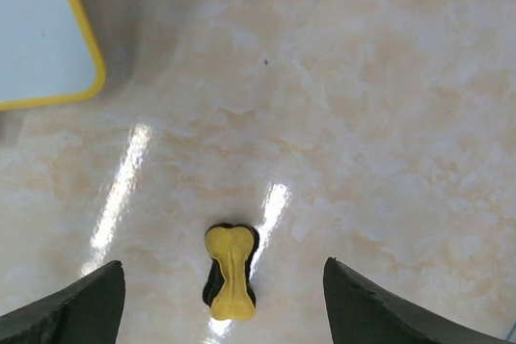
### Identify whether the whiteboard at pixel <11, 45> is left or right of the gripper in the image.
left

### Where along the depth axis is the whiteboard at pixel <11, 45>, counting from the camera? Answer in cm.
22.0cm

